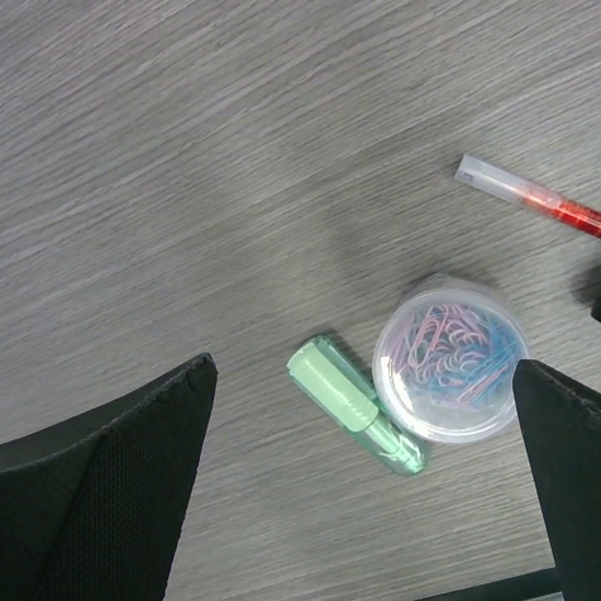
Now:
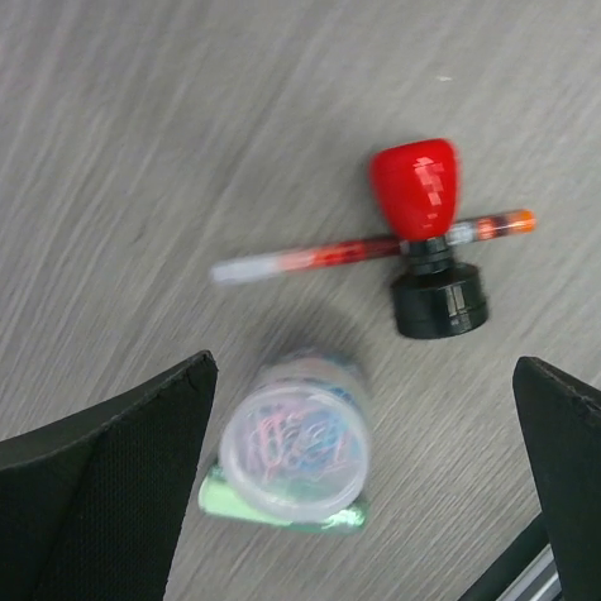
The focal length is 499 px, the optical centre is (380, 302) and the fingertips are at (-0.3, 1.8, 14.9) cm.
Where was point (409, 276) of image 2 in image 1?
out of view
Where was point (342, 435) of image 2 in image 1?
[487, 376]
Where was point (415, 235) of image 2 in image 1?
out of view
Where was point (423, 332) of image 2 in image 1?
out of view
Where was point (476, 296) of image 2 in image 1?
out of view
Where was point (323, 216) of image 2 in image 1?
[584, 175]
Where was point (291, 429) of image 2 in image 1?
[445, 345]
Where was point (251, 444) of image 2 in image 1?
[407, 334]
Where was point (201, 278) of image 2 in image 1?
[436, 162]
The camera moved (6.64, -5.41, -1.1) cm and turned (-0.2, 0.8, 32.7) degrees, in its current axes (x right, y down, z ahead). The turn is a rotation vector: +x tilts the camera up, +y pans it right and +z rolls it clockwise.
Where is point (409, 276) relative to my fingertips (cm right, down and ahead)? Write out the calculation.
Same point in image 1: out of view, so can't triangulate
Depth by eye ≈ 20.3 cm
Right of the camera = (x − centre x) × depth ÷ focal length = (409 − 380) × 20.3 ÷ 499 = 1.2 cm
Down from the camera = (y − centre y) × depth ÷ focal length = (276 − 302) × 20.3 ÷ 499 = -1.1 cm
Offset = (right, down, depth) − fingertips = (1.2, -1.1, 20.3) − (-0.3, 1.8, 14.9) = (1.5, -2.9, 5.4) cm
Would closing now pinch that exact spot? no
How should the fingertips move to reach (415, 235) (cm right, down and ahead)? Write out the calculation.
Same point in image 1: out of view, so can't triangulate
Depth by eye ≈ 19.6 cm
Right of the camera = (x − centre x) × depth ÷ focal length = (415 − 380) × 19.6 ÷ 499 = 1.4 cm
Down from the camera = (y − centre y) × depth ÷ focal length = (235 − 302) × 19.6 ÷ 499 = -2.6 cm
Offset = (right, down, depth) − fingertips = (1.4, -2.6, 19.6) − (-0.3, 1.8, 14.9) = (1.7, -4.4, 4.7) cm
Would closing now pinch that exact spot? no
